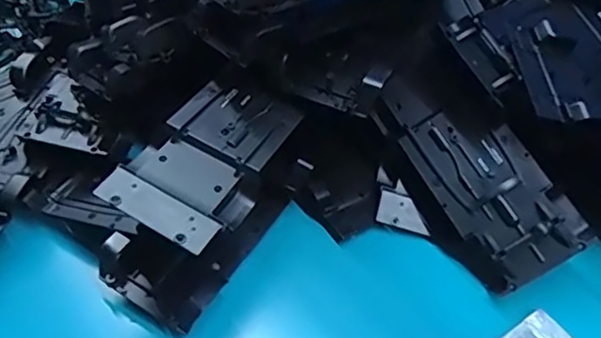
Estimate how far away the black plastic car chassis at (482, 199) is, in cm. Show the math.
Endpoints: (389, 80), (546, 271)
Physical size ≈ 17.4 cm
Size in pixels = √((546 − 389)² + (271 − 80)²) = 247 px
Focal length ≈ 600 px
Depth = focal length × physical size / size in pixels = 600 × 17.4 / 247 = 42.3 cm
